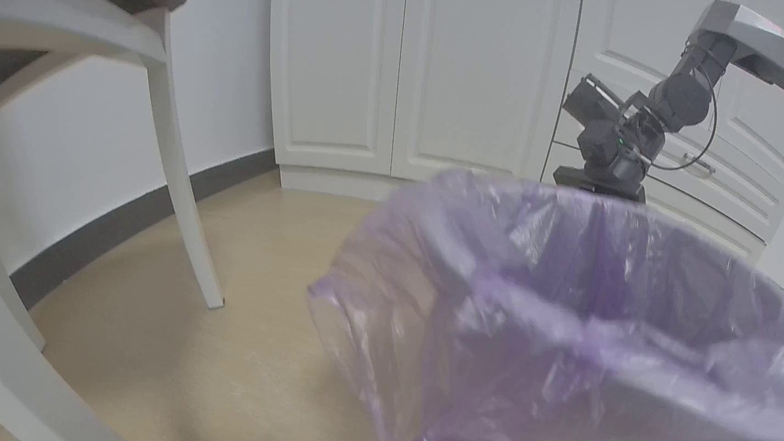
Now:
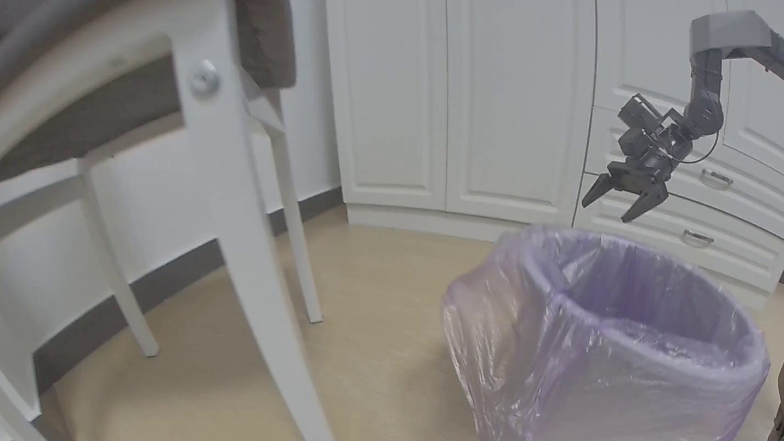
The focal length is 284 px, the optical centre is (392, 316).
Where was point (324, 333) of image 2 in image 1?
[221, 322]
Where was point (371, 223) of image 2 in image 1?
[306, 188]
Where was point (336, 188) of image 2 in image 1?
[270, 149]
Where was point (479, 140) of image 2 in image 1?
[434, 96]
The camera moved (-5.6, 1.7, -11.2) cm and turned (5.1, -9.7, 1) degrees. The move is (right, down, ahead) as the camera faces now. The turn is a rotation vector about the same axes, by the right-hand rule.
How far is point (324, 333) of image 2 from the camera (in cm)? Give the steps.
Same point in image 1: (221, 322)
Lens distortion: too large to triangulate
Depth by eye ≈ 53.7 cm
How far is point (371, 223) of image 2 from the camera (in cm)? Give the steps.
Same point in image 1: (306, 188)
Lens distortion: too large to triangulate
Depth by eye ≈ 104.5 cm
